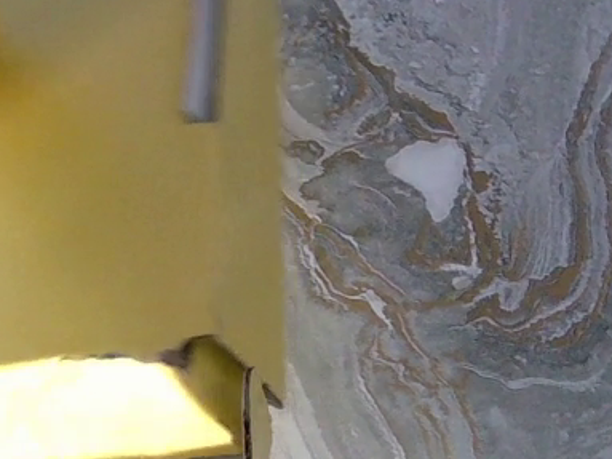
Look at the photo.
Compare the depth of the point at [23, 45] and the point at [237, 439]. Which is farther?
the point at [23, 45]
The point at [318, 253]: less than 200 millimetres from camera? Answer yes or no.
yes
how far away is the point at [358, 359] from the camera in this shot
162 millimetres
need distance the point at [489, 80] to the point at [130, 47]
95 millimetres
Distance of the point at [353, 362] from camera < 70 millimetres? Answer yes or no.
no
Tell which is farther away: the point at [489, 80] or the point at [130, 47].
the point at [489, 80]
